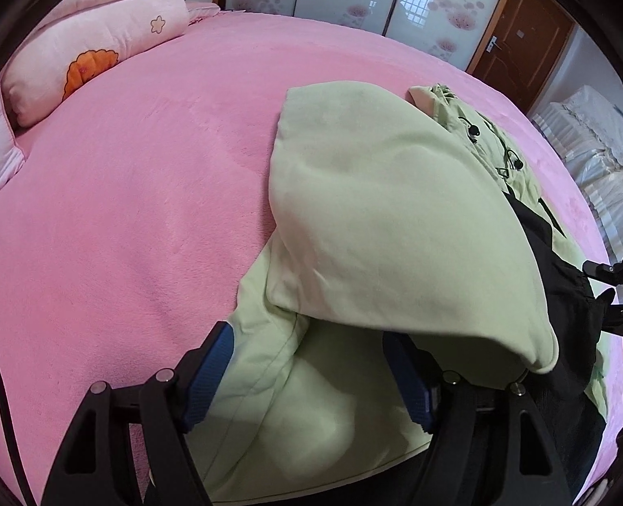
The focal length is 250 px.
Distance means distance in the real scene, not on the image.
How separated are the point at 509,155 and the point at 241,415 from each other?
1.475 ft

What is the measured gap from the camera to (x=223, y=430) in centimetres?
8.9

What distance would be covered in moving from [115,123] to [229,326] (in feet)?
0.926

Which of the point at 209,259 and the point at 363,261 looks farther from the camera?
the point at 209,259

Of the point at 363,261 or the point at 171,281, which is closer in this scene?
the point at 363,261

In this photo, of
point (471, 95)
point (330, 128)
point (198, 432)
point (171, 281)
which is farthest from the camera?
point (471, 95)

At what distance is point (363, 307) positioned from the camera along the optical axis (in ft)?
0.300

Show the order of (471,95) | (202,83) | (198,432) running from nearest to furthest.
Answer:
1. (198,432)
2. (202,83)
3. (471,95)

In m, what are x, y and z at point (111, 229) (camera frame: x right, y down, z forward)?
(-0.138, -0.018, 0.133)

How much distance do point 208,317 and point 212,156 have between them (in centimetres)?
13.2

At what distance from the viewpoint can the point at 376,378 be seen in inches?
4.41

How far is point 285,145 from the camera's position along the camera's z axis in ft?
0.544

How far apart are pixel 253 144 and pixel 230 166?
0.035m

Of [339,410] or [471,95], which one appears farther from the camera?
[471,95]

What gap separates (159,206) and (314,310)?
0.423ft

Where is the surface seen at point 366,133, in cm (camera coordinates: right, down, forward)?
(3.3, -7.1, 13.5)

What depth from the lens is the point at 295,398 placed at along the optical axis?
0.352 feet

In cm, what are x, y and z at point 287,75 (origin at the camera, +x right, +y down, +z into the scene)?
(-3.4, -26.7, 30.6)

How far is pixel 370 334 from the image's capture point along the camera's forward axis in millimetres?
122

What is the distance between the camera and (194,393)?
0.214 ft

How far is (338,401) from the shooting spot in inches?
4.22

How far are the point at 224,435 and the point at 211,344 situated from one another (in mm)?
49

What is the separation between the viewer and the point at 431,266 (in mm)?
84
